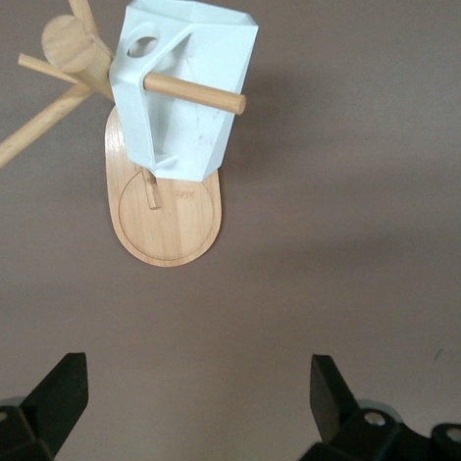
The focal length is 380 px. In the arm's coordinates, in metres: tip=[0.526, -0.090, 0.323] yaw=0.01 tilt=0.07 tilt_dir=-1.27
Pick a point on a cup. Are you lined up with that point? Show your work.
Cup: pixel (210, 58)
Where the gripper would land: (209, 243)
Offset right in the image ≈ 0.008 m
Offset up in the image ≈ 0.150 m
Image right, in the arm's axes = (cos(yaw), sin(yaw)) = (cos(0.01), sin(0.01)) = (1.000, 0.010)
Image up, in the arm's axes = (-sin(yaw), cos(yaw)) = (-0.010, 1.000)
Move = offset right · image right + offset up · image up = 0.008 · (1.000, 0.010) + 0.150 · (-0.010, 1.000) = (0.007, 0.150) m
New position = tip + move = (0.526, -0.090) + (0.007, 0.150) = (0.533, 0.060) m
Length of the move = √(0.007² + 0.150²) = 0.150 m
Lined up (within 0.02 m)? 0.150 ≥ 0.02, so no
